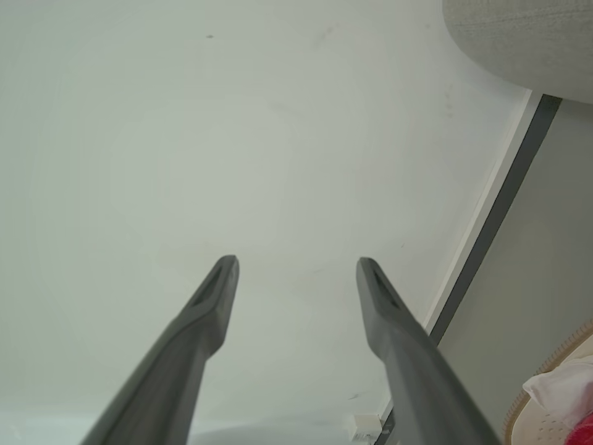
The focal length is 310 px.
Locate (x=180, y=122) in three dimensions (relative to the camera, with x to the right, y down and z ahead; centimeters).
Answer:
(-19.1, -16.4, 51.1)

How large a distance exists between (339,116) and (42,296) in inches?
28.93

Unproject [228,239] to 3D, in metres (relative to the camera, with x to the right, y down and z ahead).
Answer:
(-0.140, 0.035, 0.616)

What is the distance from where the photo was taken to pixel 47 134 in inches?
19.94

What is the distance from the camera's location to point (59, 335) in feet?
2.312

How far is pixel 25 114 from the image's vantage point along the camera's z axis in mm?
489

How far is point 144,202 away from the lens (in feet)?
1.873

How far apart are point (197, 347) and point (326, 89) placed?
19.48 inches

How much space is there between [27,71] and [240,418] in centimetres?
99.3

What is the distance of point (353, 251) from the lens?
64.5cm

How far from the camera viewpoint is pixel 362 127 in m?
0.530

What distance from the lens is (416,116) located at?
1.721ft

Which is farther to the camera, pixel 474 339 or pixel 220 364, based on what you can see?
pixel 220 364

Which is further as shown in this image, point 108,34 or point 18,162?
point 18,162

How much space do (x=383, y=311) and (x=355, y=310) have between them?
68.0cm

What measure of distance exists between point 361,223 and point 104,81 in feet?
1.636

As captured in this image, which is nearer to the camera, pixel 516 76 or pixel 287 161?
pixel 516 76

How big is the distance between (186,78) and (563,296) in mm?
707

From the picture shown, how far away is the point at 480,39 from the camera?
0.294m

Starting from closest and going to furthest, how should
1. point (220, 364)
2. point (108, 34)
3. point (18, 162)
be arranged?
point (108, 34) < point (18, 162) < point (220, 364)

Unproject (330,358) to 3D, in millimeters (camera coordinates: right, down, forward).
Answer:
(92, 376, 802)

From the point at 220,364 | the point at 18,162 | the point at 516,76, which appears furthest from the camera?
the point at 220,364

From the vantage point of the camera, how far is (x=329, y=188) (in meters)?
0.577
